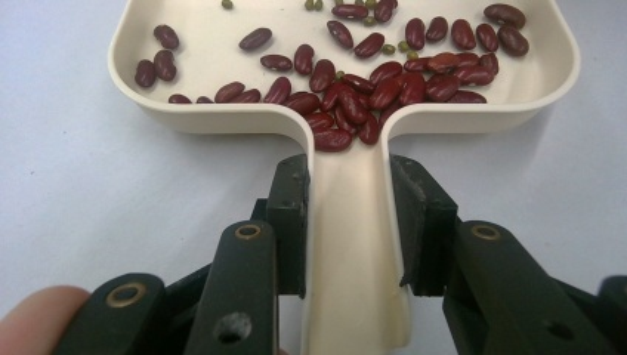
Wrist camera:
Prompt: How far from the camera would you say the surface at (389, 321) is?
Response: It's roughly 8.4 centimetres from the lens.

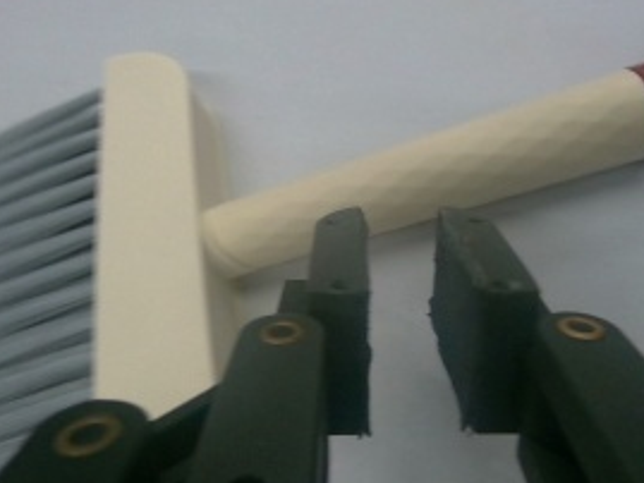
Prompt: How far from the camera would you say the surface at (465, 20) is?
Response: It's roughly 17.7 centimetres from the lens.

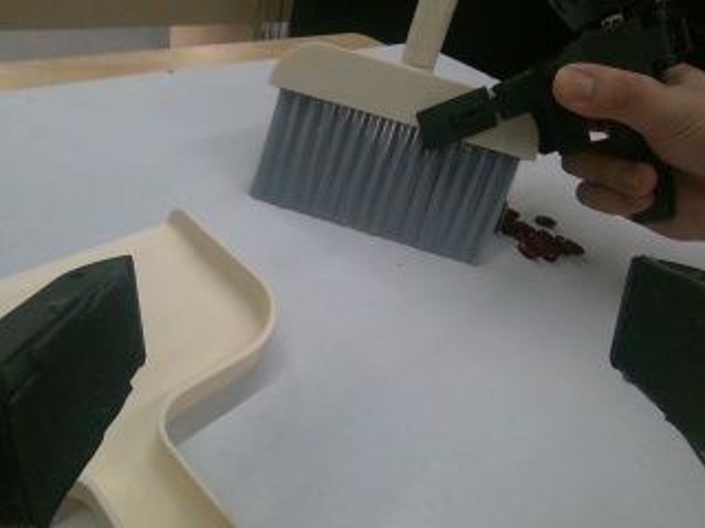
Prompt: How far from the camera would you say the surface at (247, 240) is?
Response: It's roughly 26.1 centimetres from the lens.

